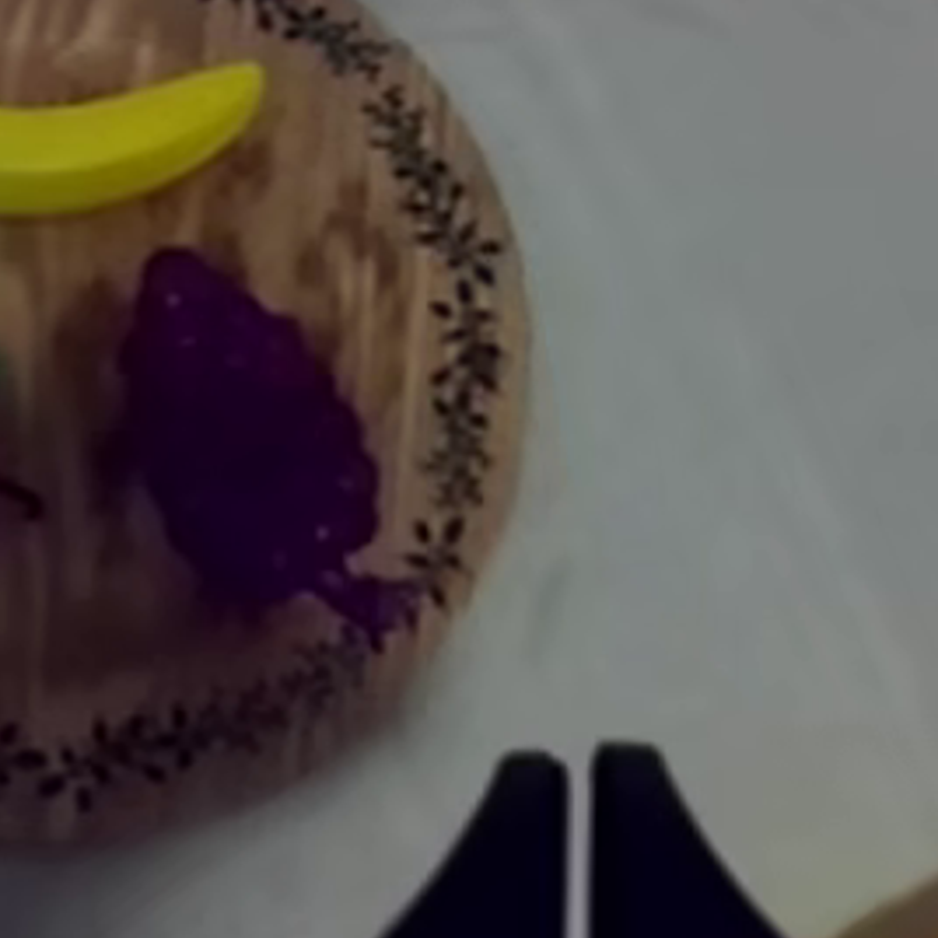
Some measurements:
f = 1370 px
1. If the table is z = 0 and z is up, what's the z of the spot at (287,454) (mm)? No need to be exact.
Its height is 47 millimeters.
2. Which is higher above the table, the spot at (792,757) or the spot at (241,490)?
It's the spot at (241,490).
